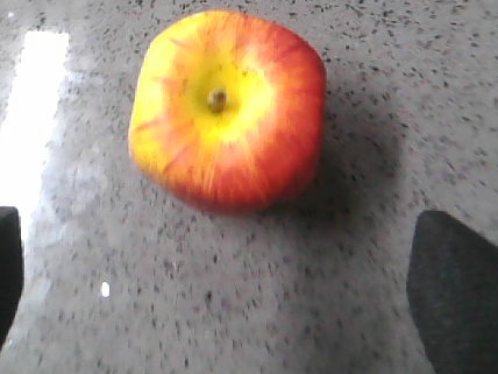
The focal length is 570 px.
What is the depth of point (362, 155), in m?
0.235
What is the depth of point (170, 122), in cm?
17.9
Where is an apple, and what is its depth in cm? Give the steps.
Pixel: (227, 119)
Edges: (213, 210), (245, 14)
Size in the image = sqrt((245 - 213)^2 + (210 - 14)^2) = 199 px
Actual size: about 6.4 cm
Depth = focal length * actual size / size in the image = 570 * 6.4 / 199 = 18.3 cm
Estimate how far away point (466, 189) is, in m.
0.228
